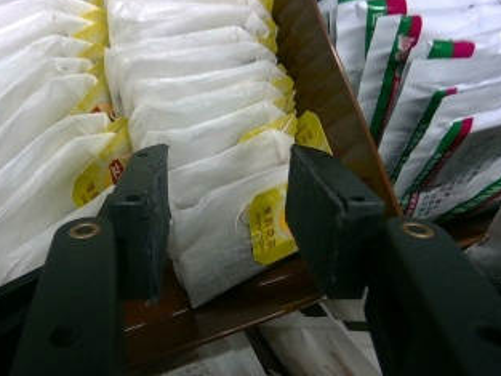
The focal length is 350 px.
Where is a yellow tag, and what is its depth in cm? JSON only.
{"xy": [274, 245], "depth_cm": 11.8}
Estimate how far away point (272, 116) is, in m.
0.120
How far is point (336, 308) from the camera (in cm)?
9.0
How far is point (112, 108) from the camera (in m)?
0.116
